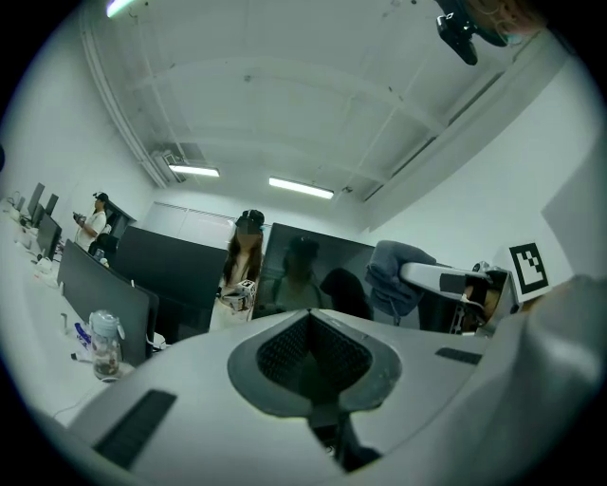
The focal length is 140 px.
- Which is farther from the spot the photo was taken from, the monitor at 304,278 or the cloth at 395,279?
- The monitor
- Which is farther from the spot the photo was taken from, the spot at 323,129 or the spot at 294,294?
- The spot at 323,129
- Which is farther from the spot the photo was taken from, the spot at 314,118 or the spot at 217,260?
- The spot at 314,118
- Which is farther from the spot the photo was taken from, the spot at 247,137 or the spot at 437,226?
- The spot at 247,137
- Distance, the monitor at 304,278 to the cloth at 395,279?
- Approx. 0.12 m
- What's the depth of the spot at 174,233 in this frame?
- Approx. 2.41 m
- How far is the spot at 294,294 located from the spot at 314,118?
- Approx. 2.67 m
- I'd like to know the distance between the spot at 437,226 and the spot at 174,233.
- Approx. 4.52 m
